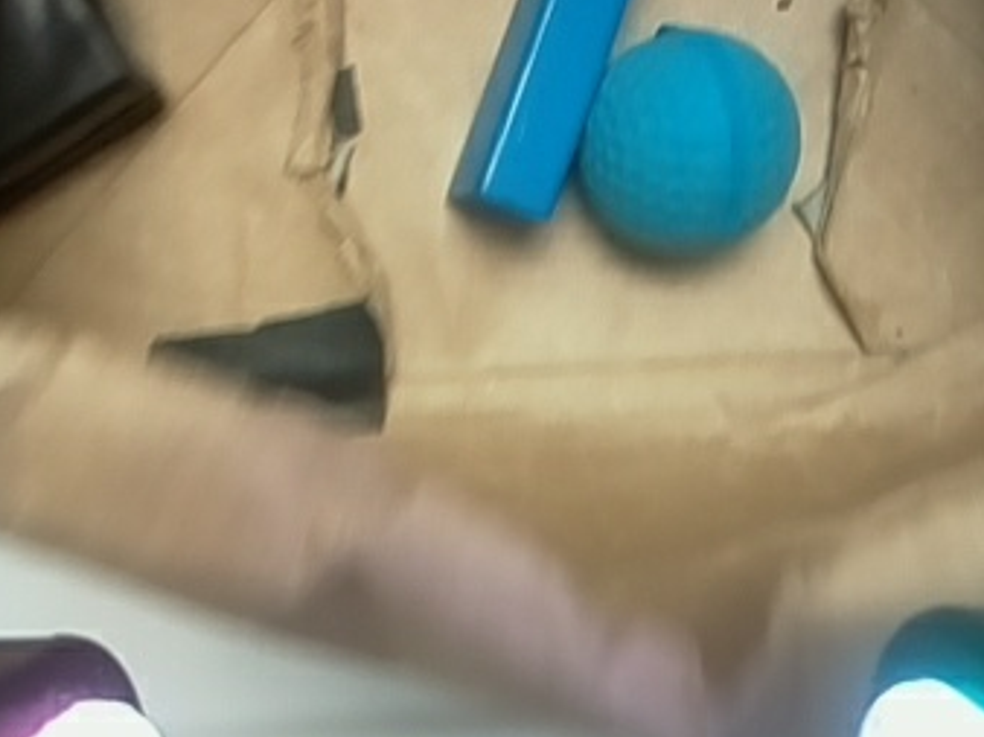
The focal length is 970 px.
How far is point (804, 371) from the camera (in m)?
0.19
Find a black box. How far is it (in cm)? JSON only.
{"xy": [1, 45], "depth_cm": 16.9}
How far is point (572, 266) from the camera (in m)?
0.19
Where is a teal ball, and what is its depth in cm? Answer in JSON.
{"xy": [694, 141], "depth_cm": 16.4}
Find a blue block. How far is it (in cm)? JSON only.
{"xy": [551, 48], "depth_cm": 16.8}
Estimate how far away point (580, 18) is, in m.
0.17
